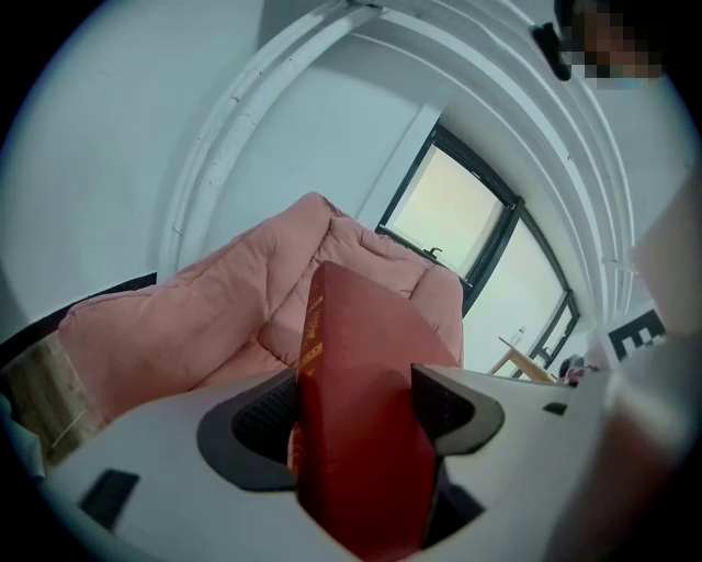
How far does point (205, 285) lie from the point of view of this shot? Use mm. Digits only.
229
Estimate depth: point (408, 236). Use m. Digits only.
1.025
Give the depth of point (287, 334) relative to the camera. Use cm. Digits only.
40.2
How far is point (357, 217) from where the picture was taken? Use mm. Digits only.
681
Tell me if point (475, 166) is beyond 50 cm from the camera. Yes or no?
yes
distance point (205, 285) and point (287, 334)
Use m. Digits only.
0.232
